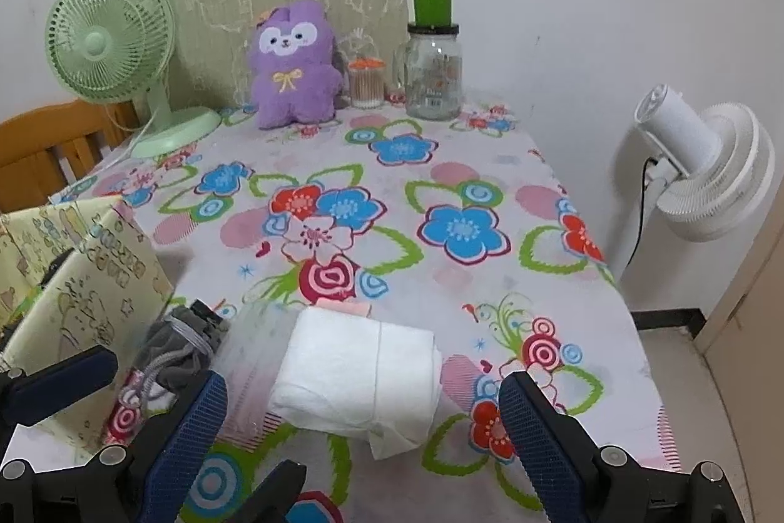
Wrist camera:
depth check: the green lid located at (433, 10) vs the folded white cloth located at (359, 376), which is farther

the green lid

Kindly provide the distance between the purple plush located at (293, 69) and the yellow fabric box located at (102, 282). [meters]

0.420 m

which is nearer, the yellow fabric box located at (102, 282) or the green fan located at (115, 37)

the yellow fabric box

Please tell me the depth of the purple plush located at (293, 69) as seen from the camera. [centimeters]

49.7 cm

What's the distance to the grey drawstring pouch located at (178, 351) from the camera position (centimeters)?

21.2 cm

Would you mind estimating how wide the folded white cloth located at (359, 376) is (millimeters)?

87 mm

